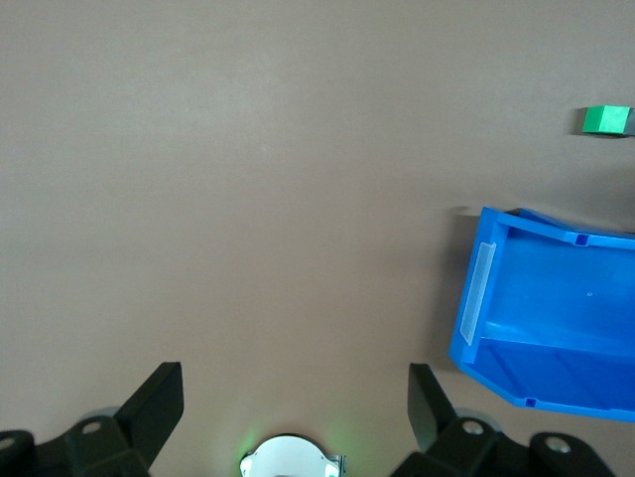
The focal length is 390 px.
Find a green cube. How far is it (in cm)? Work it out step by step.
Position in the image: (605, 119)
Endpoints: (606, 105), (606, 133)
Apparent span = 133 - 105 = 28 px
Physical span ~ 3.6 cm
Depth = focal length * physical span / apparent span = 390 * 3.6 / 28 = 50.1 cm
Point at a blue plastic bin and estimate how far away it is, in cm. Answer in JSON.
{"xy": [546, 328], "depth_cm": 62.8}
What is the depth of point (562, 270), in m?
0.601
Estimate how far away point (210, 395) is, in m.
0.710
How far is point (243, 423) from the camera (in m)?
0.722
